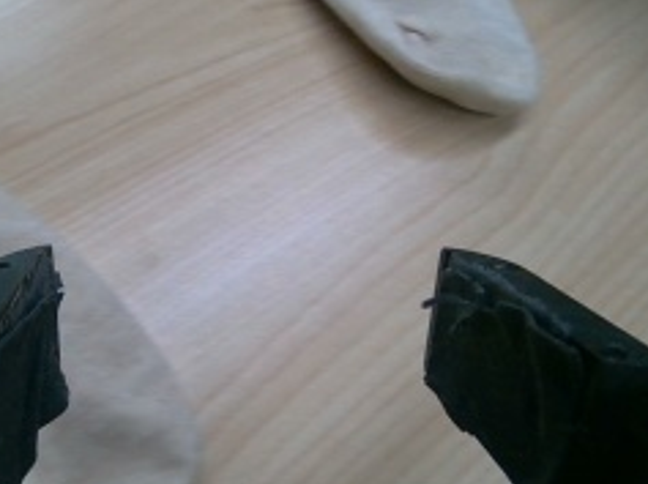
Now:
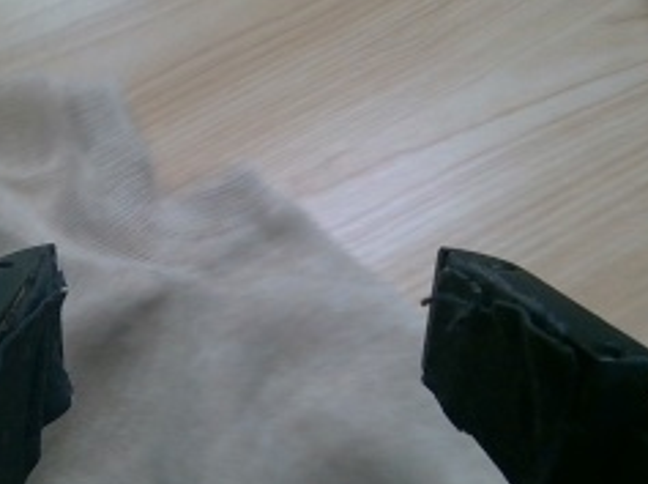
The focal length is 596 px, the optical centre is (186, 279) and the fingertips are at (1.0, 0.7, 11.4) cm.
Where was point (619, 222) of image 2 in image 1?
[246, 161]
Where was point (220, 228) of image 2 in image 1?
out of view
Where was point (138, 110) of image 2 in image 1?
out of view
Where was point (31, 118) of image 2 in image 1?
out of view
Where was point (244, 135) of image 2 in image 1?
out of view
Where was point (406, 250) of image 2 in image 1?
[64, 194]
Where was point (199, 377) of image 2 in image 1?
out of view
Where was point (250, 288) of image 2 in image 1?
out of view
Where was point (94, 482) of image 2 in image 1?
out of view
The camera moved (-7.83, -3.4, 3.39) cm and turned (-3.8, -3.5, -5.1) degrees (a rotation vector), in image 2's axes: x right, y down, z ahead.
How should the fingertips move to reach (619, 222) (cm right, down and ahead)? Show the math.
Match in image 1: (246, 161)
Lens distortion: small
Corrected for the turn = (246, 161) rotated by (3.8, 3.5, 5.1) degrees = (297, 126)
Disparity in x = 297 − 619 = -322 px
Pixels from centre = 297 − 186 = 111 px
Depth = (focal length × move right − pixels from centre × move ahead) ÷ disparity = (596 × (-7.83) − 111 × 3.39) ÷ (-322) = (-4666.68 − 376.29) ÷ (-322) = -5042.97 ÷ (-322) = 15.7 cm
Right of the camera = (x − centre x) × depth ÷ focal length = (619 − 186) × 15.7 ÷ 596 = 11.4 cm
Down from the camera = (y − centre y) × depth ÷ focal length = (222 − 279) × 15.7 ÷ 596 = -1.5 cm
From the fingertips = (right, down, depth) − fingertips = (11.4, -1.5, 15.7) − (1.0, 0.7, 11.4) = (10.4, -2.2, 4.3) cm
Between the fingers? no
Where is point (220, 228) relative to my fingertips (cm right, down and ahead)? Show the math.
Match in image 1: out of view, so can't triangulate
Depth by eye ≈ 14.3 cm
Right of the camera = (x − centre x) × depth ÷ focal length = (220 − 186) × 14.3 ÷ 596 = 0.8 cm
Down from the camera = (y − centre y) × depth ÷ focal length = (228 − 279) × 14.3 ÷ 596 = -1.2 cm
From the fingertips = (right, down, depth) − fingertips = (0.8, -1.2, 14.3) − (1.0, 0.7, 11.4) = (-0.2, -1.9, 2.9) cm
Between the fingers? no
